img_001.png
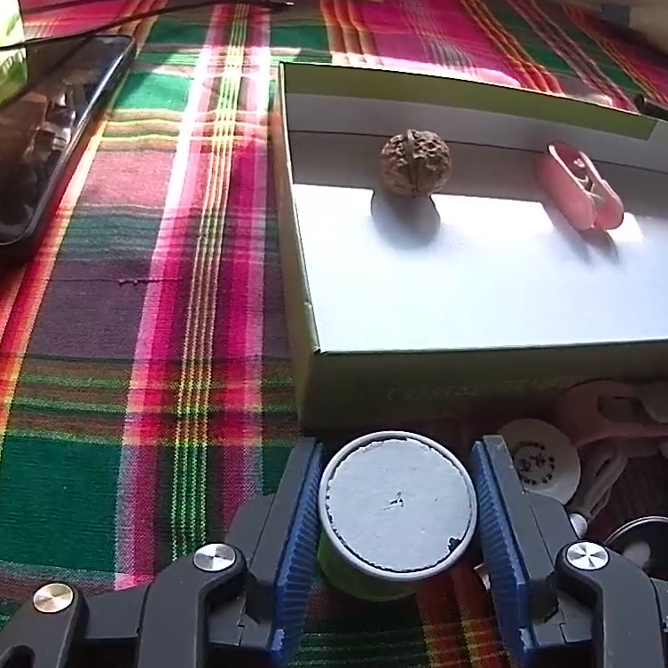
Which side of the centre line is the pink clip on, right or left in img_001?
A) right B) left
A) right
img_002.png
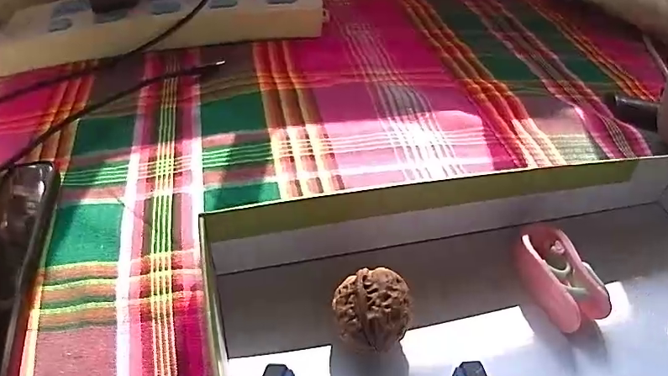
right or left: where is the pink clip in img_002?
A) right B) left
A) right
